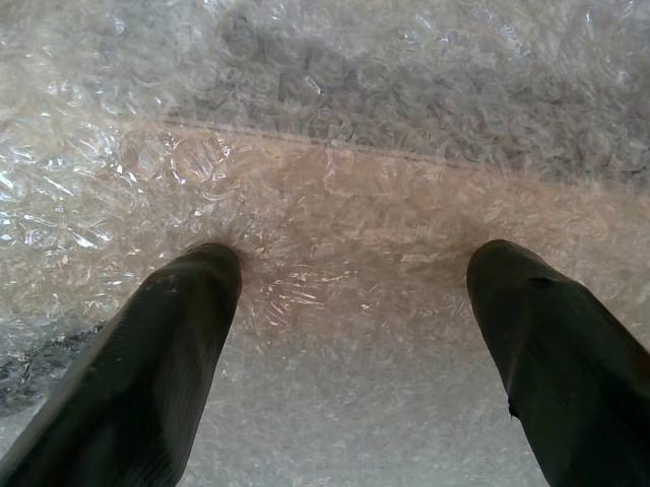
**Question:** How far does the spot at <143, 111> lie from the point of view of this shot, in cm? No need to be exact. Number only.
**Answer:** 8

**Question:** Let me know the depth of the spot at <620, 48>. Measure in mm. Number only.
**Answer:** 89

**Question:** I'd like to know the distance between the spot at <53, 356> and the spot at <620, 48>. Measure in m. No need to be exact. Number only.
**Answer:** 0.15

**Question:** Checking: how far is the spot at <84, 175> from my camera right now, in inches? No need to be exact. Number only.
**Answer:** 3

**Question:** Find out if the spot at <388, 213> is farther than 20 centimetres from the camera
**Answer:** No

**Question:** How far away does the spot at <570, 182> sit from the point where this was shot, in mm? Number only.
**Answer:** 97

